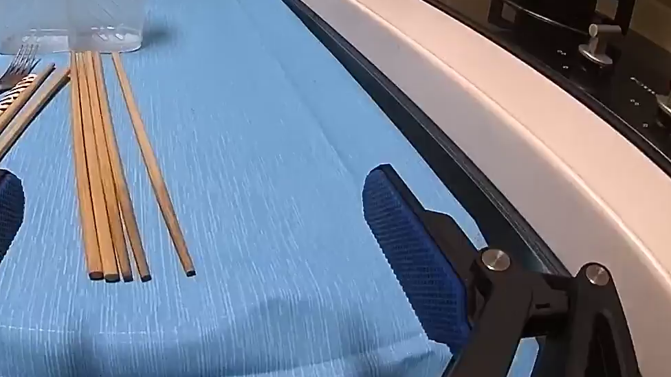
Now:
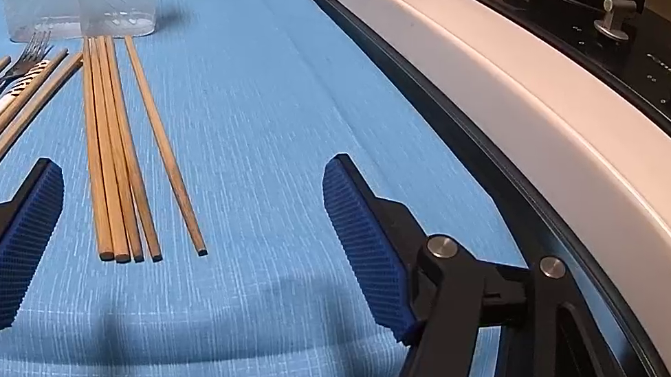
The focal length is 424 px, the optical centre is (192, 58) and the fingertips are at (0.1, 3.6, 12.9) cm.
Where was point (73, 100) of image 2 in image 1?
[60, 116]
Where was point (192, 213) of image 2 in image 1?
[180, 234]
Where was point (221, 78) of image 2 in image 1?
[207, 97]
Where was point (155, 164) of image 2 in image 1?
[142, 183]
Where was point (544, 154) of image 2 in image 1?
[525, 177]
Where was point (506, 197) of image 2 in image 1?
[489, 220]
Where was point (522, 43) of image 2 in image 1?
[505, 66]
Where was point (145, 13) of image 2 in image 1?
[132, 28]
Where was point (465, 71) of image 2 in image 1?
[448, 94]
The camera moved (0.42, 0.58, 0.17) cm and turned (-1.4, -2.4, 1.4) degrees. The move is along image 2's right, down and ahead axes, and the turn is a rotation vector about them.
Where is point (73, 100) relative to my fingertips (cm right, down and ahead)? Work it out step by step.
In image 1: (60, 116)
Lens distortion: small
With the camera's turn undone = (60, 116) rotated by (1.4, 2.4, -1.4) degrees = (81, 108)
Shift in x = 81 - 73 = 8 px, too small to triangulate
Depth: about 28.3 cm
Right of the camera: about -8.2 cm
Down from the camera: about 2.9 cm
From the fingertips = (right, down, depth) - fingertips = (-8.2, 2.9, 28.3) - (0.1, 3.6, 12.9) = (-8.3, -0.7, 15.4) cm
Is that point where the fingertips would close? no
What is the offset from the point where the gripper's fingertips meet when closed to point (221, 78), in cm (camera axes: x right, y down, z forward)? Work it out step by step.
In image 1: (207, 97)
Lens distortion: small
With the camera's turn undone = (207, 97) rotated by (1.4, 2.4, -1.4) degrees = (226, 86)
Shift in y = 86 - 78 = 8 px, too small to triangulate
Depth: about 30.7 cm
Right of the camera = (x - centre x) * depth / focal length = (221 - 192) * 30.7 / 424 = 2.1 cm
Down from the camera = (y - centre y) * depth / focal length = (78 - 58) * 30.7 / 424 = 1.4 cm
From the fingertips = (right, down, depth) - fingertips = (2.1, 1.4, 30.7) - (0.1, 3.6, 12.9) = (2.0, -2.2, 17.8) cm
Is that point where the fingertips would close? no
